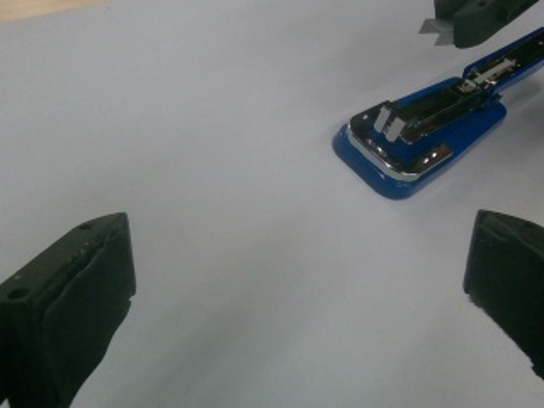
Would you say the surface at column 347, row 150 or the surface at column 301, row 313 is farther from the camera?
The surface at column 347, row 150.
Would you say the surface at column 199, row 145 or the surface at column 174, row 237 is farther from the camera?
The surface at column 199, row 145.
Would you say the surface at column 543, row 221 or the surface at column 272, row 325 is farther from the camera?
The surface at column 543, row 221.
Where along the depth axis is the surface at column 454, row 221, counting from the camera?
Approximately 8 inches.
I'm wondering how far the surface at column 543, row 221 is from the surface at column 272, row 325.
Approximately 7 inches.
